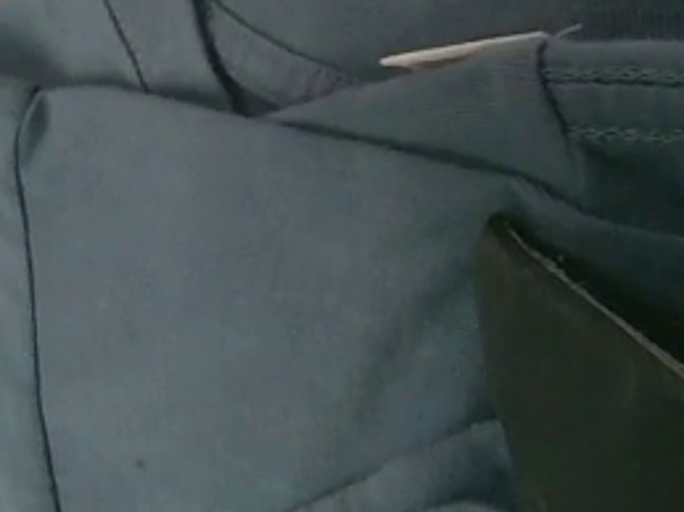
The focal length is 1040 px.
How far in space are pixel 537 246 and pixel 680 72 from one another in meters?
0.029

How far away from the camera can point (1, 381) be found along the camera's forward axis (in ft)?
0.845

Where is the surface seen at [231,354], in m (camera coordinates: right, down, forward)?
(-0.022, 0.019, 0.202)

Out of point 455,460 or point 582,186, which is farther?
point 455,460

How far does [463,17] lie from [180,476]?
11.9 cm

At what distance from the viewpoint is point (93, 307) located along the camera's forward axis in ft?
0.746

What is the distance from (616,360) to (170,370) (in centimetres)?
12.6

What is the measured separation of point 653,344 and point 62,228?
0.154 metres

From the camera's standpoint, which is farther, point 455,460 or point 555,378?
point 455,460

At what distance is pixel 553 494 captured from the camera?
130 millimetres

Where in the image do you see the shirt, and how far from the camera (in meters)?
(249, 341), 0.196 meters

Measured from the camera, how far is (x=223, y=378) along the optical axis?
0.205 meters

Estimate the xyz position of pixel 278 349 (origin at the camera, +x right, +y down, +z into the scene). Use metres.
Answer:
(-0.012, 0.017, 0.191)

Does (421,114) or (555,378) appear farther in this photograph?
(421,114)

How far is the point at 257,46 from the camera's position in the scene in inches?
7.24

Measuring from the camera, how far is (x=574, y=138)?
0.457 ft

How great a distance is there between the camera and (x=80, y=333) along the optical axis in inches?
9.17

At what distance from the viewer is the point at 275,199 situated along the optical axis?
0.597ft
